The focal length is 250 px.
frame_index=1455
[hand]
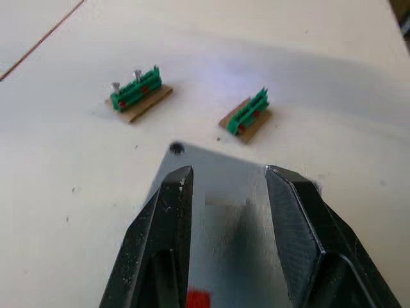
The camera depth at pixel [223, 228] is 10.5 cm.
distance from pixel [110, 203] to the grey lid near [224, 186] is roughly 8.3 cm
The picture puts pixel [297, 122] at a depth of 22.3 cm.
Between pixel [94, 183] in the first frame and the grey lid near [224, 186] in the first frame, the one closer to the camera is the grey lid near [224, 186] in the first frame.
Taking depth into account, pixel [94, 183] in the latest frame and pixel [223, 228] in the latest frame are 10.3 cm apart.
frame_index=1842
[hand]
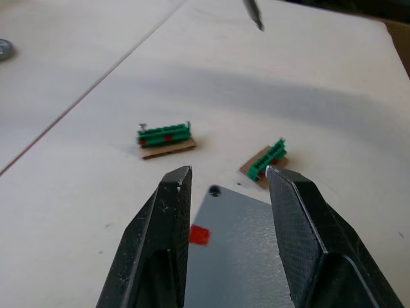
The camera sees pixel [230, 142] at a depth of 25.0 cm.
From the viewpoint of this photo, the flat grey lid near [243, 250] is 12.4 cm away.
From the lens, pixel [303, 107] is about 29.9 cm away.
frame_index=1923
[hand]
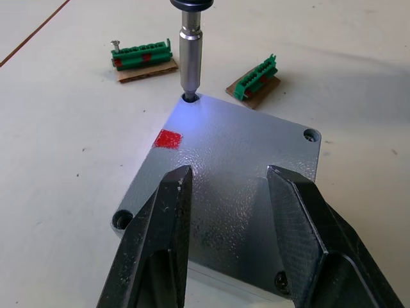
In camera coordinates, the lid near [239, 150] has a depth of 11.6 cm.
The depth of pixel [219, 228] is 9.5 cm.
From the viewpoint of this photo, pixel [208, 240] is 9.2 cm away.
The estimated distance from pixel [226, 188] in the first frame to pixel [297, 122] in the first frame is 13.5 cm.
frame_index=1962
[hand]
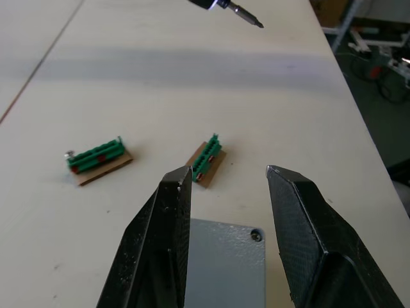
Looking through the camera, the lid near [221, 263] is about 13.6 cm away.
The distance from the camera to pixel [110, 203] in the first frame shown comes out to 16.0 cm.
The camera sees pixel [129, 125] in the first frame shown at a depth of 19.9 cm.
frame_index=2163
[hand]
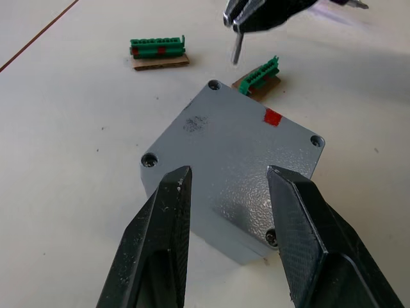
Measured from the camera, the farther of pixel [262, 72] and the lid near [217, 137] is pixel [262, 72].
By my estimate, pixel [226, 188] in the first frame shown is 11.6 cm from the camera.
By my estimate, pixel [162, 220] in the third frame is 6.4 cm from the camera.
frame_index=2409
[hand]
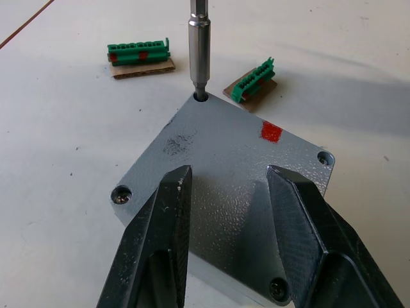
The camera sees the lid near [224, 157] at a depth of 10.9 cm.
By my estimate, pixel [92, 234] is 13.9 cm from the camera.
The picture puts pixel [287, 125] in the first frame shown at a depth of 21.9 cm.
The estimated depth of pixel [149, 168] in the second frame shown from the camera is 21.9 cm.
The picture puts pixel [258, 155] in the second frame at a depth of 24.0 cm.
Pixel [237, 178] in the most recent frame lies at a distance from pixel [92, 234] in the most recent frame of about 9.0 cm.
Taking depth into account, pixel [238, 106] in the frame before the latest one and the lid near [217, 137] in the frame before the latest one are 2.6 cm apart.
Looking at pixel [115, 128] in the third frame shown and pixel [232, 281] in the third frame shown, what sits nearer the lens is pixel [232, 281] in the third frame shown.
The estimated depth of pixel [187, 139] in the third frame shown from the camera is 11.6 cm.
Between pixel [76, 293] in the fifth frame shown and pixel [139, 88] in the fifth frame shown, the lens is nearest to pixel [76, 293] in the fifth frame shown.
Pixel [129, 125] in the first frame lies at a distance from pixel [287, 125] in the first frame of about 13.2 cm.
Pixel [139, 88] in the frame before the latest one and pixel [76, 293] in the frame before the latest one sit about 15.5 cm from each other.
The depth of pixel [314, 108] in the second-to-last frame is 23.2 cm.
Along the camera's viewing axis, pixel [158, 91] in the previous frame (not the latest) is 21.7 cm out.
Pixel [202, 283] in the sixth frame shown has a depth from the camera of 13.3 cm.
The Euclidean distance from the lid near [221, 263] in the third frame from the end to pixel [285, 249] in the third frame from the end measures 6.5 cm.
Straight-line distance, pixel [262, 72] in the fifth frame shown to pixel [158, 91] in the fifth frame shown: 9.2 cm.
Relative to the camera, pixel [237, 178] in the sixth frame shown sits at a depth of 10.5 cm.
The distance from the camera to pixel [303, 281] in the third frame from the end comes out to 6.6 cm.
